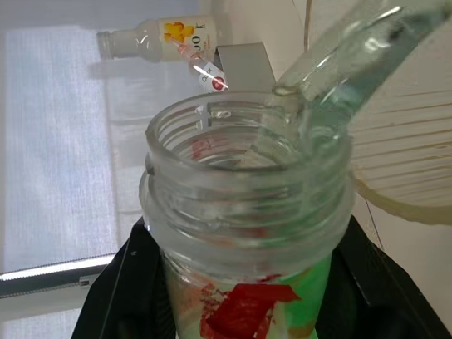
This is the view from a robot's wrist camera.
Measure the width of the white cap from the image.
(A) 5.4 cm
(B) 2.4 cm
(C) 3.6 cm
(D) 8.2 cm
C
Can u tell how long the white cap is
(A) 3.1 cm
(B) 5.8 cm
B
